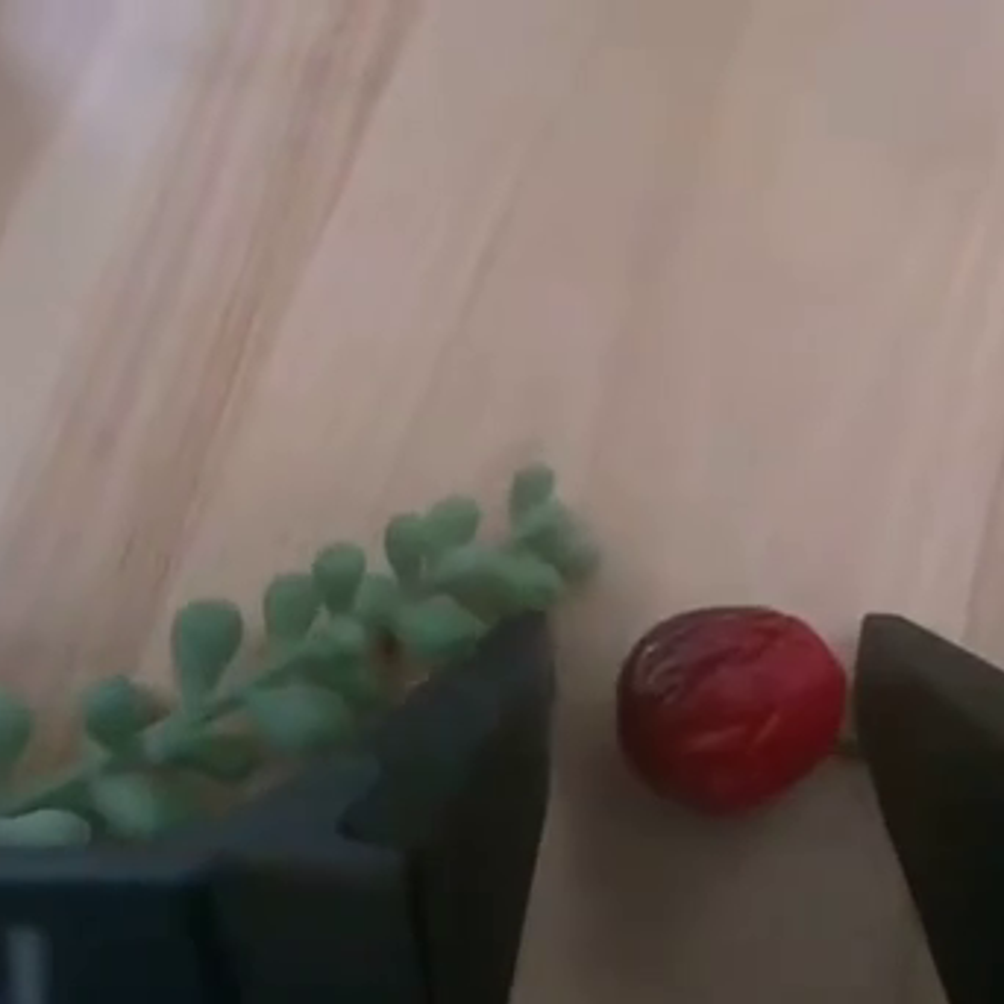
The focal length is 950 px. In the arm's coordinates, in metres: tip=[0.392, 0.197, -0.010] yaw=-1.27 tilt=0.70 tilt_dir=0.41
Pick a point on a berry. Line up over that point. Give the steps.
Berry: at (732, 706)
Where the gripper would land: (708, 685)
Error right in the picture ≈ 0.002 m
Error up in the picture ≈ -0.005 m
Picture right, in the arm's axes = (cos(yaw), sin(yaw)) = (cos(-1.27), sin(-1.27)) = (0.296, -0.955)
Picture up, in the arm's axes = (-sin(yaw), cos(yaw)) = (0.955, 0.296)
Move = error right * picture right + error up * picture up = 0.002 * (0.296, -0.955) + (-0.005) * (0.955, 0.296) = (-0.004, -0.003) m
Target = tip + move = (0.392, 0.197) + (-0.004, -0.003) = (0.388, 0.194) m
Distance to move = sqrt((-0.004)^2 + (-0.003)^2) = 0.005 m
Lined up already (within 0.02 m)? 0.005 < 0.02, so yes
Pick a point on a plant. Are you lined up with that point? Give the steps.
Plant: at (265, 661)
Where the gripper would land: (708, 685)
Error right in the picture ≈ -0.050 m
Error up in the picture ≈ 0.002 m
Picture right, in the arm's axes = (cos(yaw), sin(yaw)) = (cos(-1.27), sin(-1.27)) = (0.296, -0.955)
Picture up, in the arm's axes = (-sin(yaw), cos(yaw)) = (0.955, 0.296)
Move = error right * picture right + error up * picture up = -0.050 * (0.296, -0.955) + 0.002 * (0.955, 0.296) = (-0.013, 0.048) m
Target = tip + move = (0.392, 0.197) + (-0.013, 0.048) = (0.379, 0.245) m
Distance to move = sqrt((-0.013)^2 + 0.048^2) = 0.050 m
Lined up (within 0.02 m)? 0.050 >= 0.02, so no
